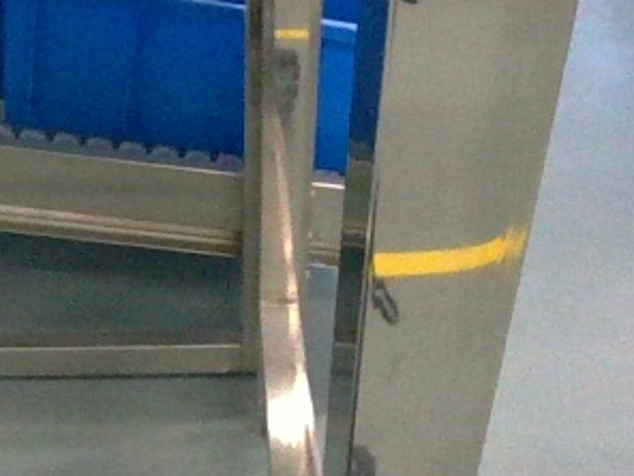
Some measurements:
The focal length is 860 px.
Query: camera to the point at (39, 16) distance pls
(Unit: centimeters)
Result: roughly 81.7 cm
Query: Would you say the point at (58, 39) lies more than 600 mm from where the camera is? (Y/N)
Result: Y
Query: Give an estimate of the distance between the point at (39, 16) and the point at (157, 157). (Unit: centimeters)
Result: roughly 18.5 cm
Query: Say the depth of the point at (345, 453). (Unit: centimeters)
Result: roughly 24.2 cm
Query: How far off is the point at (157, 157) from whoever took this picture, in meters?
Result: roughly 0.880 m
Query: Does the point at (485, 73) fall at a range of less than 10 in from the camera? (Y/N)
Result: Y
